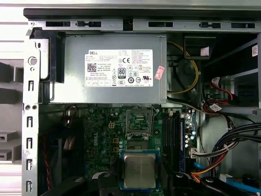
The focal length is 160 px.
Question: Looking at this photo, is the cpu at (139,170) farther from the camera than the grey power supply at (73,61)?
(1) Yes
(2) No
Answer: (2) No

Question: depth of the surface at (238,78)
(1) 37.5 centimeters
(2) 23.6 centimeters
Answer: (2) 23.6 centimeters

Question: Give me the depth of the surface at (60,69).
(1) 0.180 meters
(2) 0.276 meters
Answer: (1) 0.180 meters

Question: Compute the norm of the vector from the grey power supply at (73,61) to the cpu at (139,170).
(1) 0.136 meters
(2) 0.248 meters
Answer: (1) 0.136 meters

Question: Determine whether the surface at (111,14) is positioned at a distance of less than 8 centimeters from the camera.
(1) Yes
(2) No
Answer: (2) No

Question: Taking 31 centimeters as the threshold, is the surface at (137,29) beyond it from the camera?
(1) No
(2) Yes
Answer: (1) No

